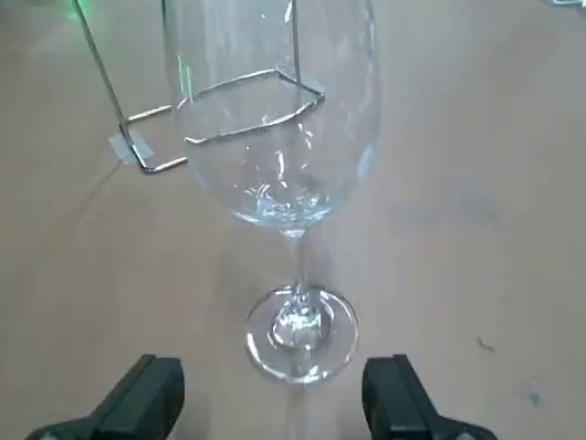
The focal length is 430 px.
delta depth the spot at pixel (406, 87) vs the spot at pixel (337, 305)? Roughly is fine.
Close to 22 centimeters.

In this picture, how far from the camera is the spot at pixel (191, 388)? Roughly is fine.
Close to 24 centimeters.

Not the pixel distance, the real one: how far is the spot at pixel (515, 166) from the spot at pixel (121, 348)? Roughly is fine.
That's roughly 34 centimeters.

Estimate depth: the spot at pixel (484, 203). Roughly is fine.
Roughly 33 centimeters from the viewpoint.

The spot at pixel (121, 348) is it farther from camera than the spot at pixel (515, 166)? Reply YES or NO.
NO.

Where along the depth axis is the spot at pixel (190, 258), counting from the camera? Roughly is fine.
The depth is 32 centimeters.

Estimate how far the spot at pixel (406, 87) lies from the spot at pixel (484, 203) in the physical scene. Roughly is fine.
22 centimeters or so.

